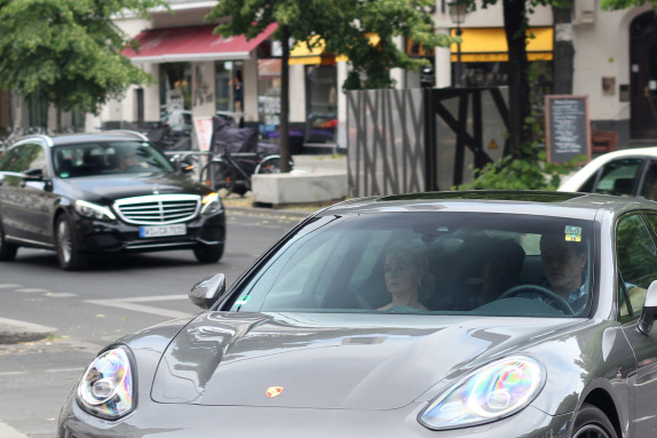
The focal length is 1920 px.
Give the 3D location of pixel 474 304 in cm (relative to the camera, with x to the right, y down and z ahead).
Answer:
(54, 32, 707)

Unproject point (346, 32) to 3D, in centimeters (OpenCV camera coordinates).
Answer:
(34, -353, 3664)

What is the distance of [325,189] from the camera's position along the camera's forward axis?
3591 centimetres

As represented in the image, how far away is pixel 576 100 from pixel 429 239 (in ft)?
67.1

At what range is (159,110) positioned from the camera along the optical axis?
216ft

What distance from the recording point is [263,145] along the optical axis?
138ft

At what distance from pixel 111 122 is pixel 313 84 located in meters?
7.64

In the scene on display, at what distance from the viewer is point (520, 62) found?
95.9 feet

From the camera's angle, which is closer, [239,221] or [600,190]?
[600,190]

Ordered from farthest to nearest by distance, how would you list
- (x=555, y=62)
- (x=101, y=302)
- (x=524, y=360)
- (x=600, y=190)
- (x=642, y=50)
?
(x=642, y=50)
(x=555, y=62)
(x=101, y=302)
(x=600, y=190)
(x=524, y=360)

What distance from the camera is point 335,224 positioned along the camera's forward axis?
7.67 metres

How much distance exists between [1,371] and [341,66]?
144ft

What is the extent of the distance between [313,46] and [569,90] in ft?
23.4

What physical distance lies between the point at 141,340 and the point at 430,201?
140 cm

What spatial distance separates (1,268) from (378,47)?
47.5ft

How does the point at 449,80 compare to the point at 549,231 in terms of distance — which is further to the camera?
the point at 449,80

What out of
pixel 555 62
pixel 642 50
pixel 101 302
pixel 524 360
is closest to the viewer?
pixel 524 360

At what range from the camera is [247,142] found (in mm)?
40866

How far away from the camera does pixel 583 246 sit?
7.30 metres

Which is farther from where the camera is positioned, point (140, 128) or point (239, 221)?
point (140, 128)

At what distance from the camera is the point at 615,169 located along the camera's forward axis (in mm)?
15710

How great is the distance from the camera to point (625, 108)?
48861 millimetres

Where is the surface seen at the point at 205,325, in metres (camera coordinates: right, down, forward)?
(-0.45, 0.39, 7.10)
